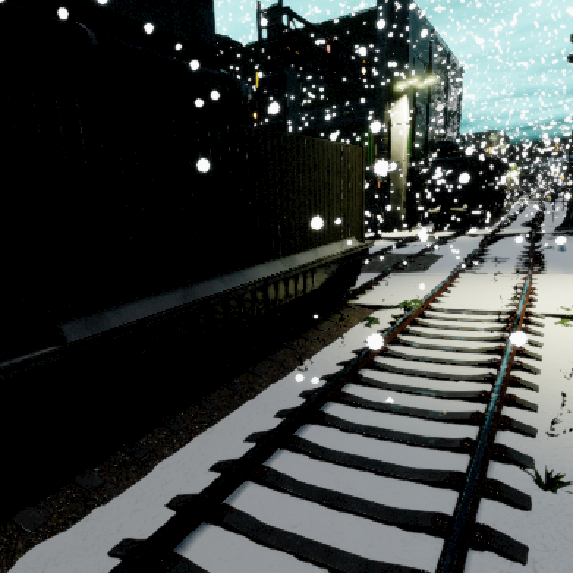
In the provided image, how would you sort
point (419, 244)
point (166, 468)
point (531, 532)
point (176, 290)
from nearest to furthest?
point (531, 532) → point (166, 468) → point (176, 290) → point (419, 244)

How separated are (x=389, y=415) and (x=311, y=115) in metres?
35.9

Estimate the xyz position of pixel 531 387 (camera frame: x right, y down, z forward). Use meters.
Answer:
(3.46, 1.50, 7.04)

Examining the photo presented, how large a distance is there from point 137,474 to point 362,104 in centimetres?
3628

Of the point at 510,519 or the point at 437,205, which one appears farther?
the point at 437,205

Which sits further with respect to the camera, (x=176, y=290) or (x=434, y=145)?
(x=434, y=145)

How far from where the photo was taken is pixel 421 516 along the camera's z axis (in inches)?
160

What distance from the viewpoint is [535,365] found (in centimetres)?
809

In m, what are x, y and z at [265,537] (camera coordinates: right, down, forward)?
(-0.18, 2.19, 3.83)

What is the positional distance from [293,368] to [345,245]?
204 inches

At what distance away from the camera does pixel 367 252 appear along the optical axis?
14.8 meters

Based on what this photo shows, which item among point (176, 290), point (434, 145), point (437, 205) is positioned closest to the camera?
point (176, 290)

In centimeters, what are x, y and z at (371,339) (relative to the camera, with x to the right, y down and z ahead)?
(82, 55, 472)

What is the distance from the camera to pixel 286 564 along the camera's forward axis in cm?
356

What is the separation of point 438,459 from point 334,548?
1.94 metres

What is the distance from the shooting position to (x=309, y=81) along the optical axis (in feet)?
127

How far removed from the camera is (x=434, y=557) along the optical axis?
368cm

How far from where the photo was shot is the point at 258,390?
754cm

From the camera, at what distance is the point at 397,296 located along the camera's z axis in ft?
45.4

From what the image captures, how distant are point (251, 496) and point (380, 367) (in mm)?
4059

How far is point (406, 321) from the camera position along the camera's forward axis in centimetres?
1067

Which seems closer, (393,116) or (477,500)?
(477,500)

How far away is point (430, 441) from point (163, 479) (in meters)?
3.11
